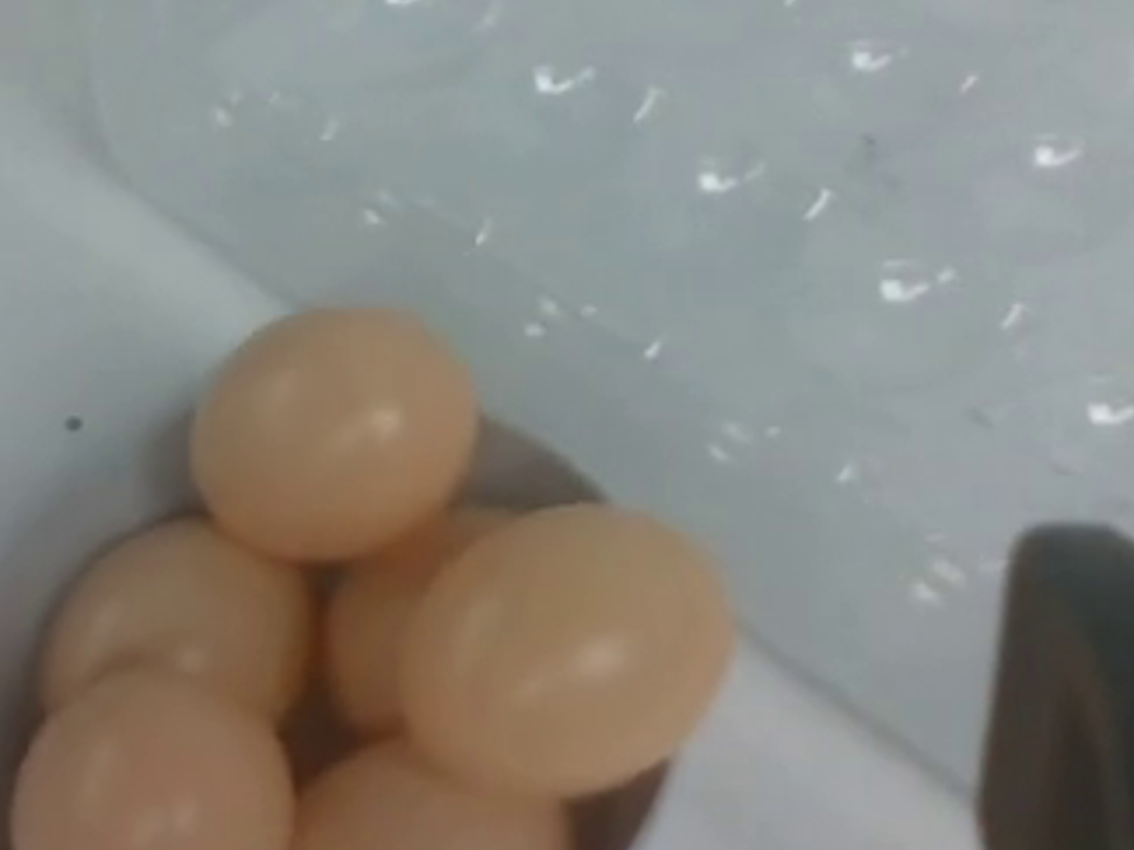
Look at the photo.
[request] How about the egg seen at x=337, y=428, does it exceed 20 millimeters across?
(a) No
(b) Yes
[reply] b
